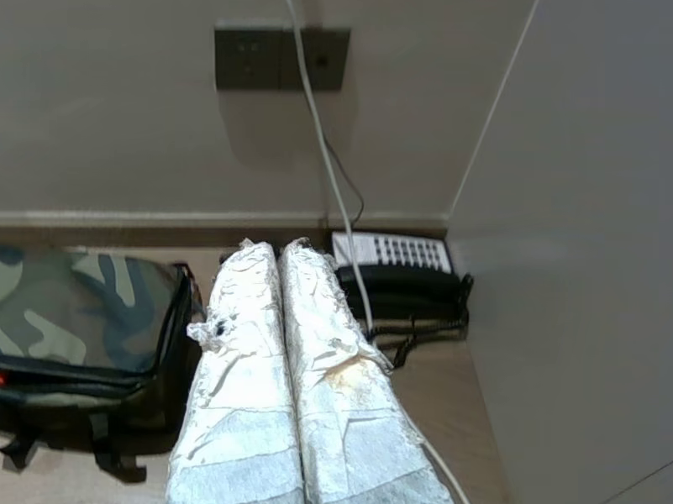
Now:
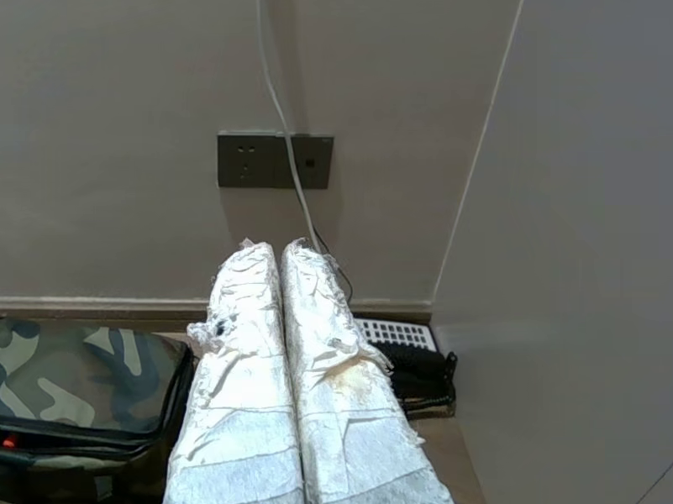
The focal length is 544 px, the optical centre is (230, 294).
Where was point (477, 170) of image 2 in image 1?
[516, 69]
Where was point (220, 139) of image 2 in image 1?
[218, 34]
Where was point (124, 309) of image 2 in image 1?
[117, 225]
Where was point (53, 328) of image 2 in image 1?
[38, 255]
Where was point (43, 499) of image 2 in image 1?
[39, 429]
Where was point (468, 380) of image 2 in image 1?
[483, 303]
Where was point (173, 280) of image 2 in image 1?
[169, 194]
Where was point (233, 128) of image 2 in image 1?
[233, 18]
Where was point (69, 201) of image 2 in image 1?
[47, 107]
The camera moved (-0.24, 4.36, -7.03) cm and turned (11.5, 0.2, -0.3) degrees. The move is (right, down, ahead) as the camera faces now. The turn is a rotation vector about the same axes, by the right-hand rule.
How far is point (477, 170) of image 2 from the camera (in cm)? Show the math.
Same point in image 1: (516, 69)
Lens distortion: small
Without the rotation = (516, 69) rotated by (-11.5, -0.2, 0.3) degrees = (498, 190)
Shift in x = 498 - 477 = 21 px
Pixels from centre = 498 - 230 = 268 px
Depth = (focal length * move right - pixels from centre * move ahead) / shift = (544 * (-0.24) - 268 * (-7.03)) / 21 = (-130.56 - (-1884.04)) / 21 = 1753.48 / 21 = 83.5 cm
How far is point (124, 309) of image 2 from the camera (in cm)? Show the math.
Same point in image 1: (117, 225)
Lens distortion: small
Without the rotation = (117, 225) rotated by (-11.5, -0.2, 0.3) degrees = (116, 334)
Shift in y = 334 - 309 = 25 px
Pixels from centre = 334 - 294 = 40 px
Depth = (focal length * move down - pixels from centre * move ahead) / shift = (544 * 4.36 - 40 * (-7.03)) / 25 = (2371.84 - (-281.2)) / 25 = 2653.04 / 25 = 106.1 cm
